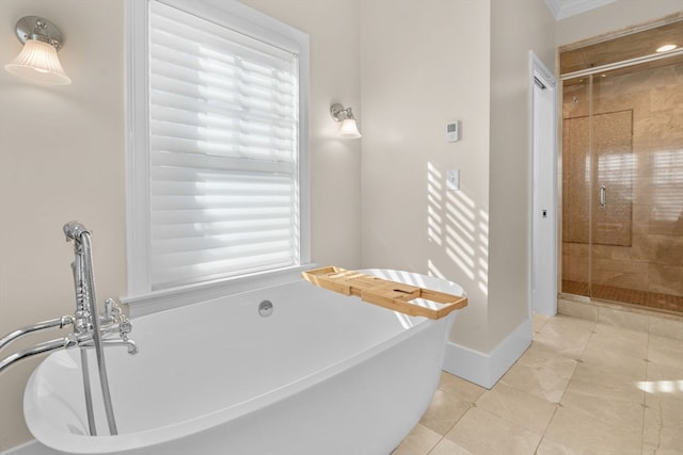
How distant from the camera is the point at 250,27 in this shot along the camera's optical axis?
1.83 m

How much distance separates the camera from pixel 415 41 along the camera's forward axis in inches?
86.2

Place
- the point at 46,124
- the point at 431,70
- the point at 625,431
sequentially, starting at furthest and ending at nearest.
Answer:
the point at 431,70 > the point at 625,431 > the point at 46,124

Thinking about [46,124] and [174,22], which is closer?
[46,124]

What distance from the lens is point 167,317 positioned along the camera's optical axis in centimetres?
138

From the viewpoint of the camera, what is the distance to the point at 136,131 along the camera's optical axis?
4.75 feet

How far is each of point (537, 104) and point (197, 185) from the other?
304cm

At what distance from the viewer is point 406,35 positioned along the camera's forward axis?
7.34 ft

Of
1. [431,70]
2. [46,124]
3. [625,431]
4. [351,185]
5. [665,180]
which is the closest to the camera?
[46,124]

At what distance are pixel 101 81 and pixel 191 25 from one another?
560 millimetres

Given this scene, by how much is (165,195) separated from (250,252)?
0.56m

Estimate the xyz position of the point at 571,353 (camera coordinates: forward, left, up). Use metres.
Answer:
(2.32, -1.66, -0.91)

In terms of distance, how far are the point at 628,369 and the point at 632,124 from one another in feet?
8.15

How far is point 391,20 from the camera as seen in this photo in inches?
91.7

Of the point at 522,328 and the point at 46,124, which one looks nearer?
the point at 46,124

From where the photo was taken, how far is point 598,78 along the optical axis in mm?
3154

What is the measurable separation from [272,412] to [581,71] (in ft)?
12.4

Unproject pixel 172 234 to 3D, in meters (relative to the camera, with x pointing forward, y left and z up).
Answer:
(1.62, 0.85, -0.04)

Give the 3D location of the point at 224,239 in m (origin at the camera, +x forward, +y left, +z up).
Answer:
(1.82, 0.66, -0.07)

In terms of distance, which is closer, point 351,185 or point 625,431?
point 625,431

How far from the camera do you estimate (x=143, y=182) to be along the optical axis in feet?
4.84

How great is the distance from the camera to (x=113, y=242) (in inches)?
55.9

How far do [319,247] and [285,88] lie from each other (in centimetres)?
109
